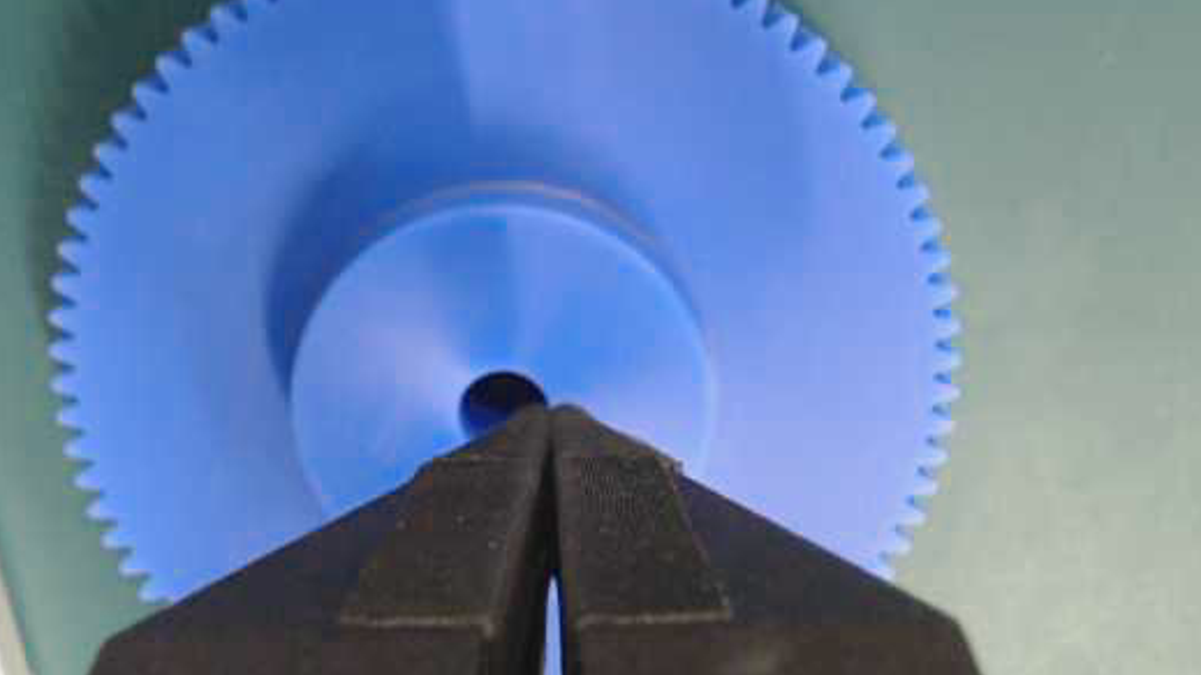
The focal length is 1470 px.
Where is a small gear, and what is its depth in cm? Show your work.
Location: (505, 271)
Opposite edges: (66, 265), (938, 233)
Apparent size = sqrt((938 - 66)^2 + (265 - 233)^2) = 873 px
Physical size: about 12.0 cm
Distance from the camera = focal length * physical size / apparent size = 1470 * 12.0 / 873 = 20.2 cm
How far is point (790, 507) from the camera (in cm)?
21.4
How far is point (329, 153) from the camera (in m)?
0.197
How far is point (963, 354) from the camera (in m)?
0.221
